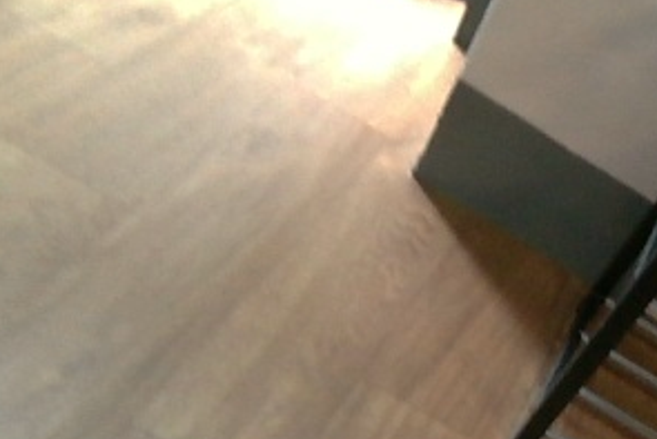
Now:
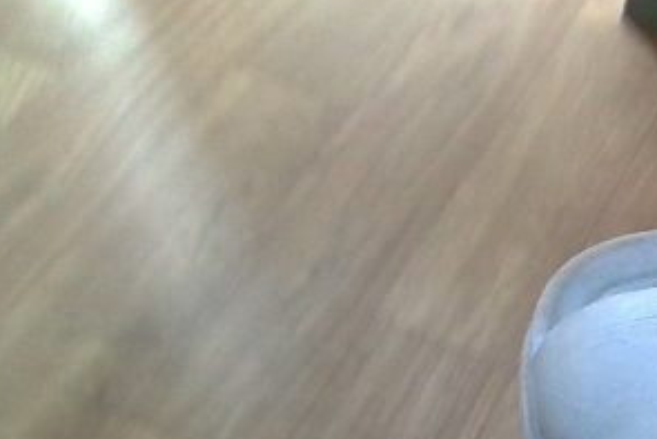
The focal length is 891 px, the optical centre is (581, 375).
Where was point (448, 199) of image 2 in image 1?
[224, 317]
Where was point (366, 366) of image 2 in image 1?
out of view
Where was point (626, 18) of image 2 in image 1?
[416, 178]
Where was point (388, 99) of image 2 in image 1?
[172, 206]
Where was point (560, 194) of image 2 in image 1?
[336, 330]
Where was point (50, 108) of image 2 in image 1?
out of view
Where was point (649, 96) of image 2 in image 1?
[429, 252]
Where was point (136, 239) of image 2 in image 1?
out of view
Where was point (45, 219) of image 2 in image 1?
out of view
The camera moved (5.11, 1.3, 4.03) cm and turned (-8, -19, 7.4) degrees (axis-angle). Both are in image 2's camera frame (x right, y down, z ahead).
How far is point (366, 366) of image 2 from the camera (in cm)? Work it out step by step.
Same point in image 1: out of view, so can't triangulate
Estimated depth ≈ 58.6 cm
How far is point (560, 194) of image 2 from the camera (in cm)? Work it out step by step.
Same point in image 1: (336, 330)
Lens distortion: small
Without the rotation = (336, 330) rotated by (8, 19, -7.4) degrees = (624, 219)
Disparity in x = 624 − 560 = 64 px
Pixels from centre = 624 − 581 = 43 px
Depth = (focal length × move right − pixels from centre × move ahead) ÷ disparity = (891 × 5.11 − 43 × 4.03) ÷ 64 = (4553.01 − 173.29) ÷ 64 = 4379.72 ÷ 64 = 68.4 cm
